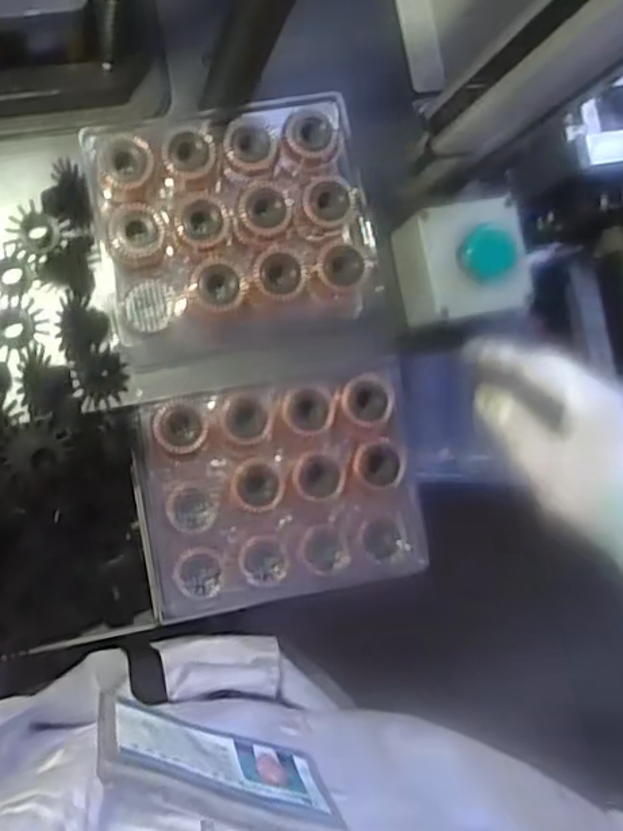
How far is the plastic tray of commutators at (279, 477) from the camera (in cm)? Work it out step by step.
Endpoints: (141, 530), (415, 480)
Real size ≈ 20.2 cm
Apparent size = sqrt((415 - 141)^2 + (530 - 480)^2) = 279 px
Focal length ≈ 810 px
Distance from the camera = focal length * real size / apparent size = 810 * 20.2 / 279 = 58.6 cm
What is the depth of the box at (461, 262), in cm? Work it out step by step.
Endpoints: (396, 275), (527, 250)
Real size ≈ 9.7 cm
Apparent size = sqrt((527 - 396)^2 + (275 - 250)^2) = 133 px
Distance from the camera = focal length * real size / apparent size = 810 * 9.7 / 133 = 59.1 cm
